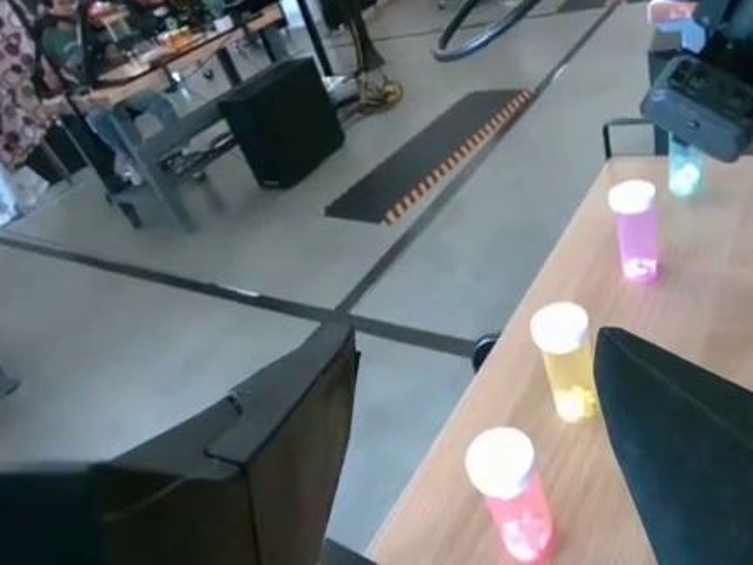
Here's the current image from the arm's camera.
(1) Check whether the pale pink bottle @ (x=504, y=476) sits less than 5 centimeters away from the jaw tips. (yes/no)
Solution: No
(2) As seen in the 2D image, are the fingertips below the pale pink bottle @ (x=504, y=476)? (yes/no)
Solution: No
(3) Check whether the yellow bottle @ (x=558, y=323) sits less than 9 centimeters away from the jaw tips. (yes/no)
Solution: No
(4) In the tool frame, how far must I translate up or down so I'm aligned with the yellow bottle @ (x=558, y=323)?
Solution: 6.5 centimeters down
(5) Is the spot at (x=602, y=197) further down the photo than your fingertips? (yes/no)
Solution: No
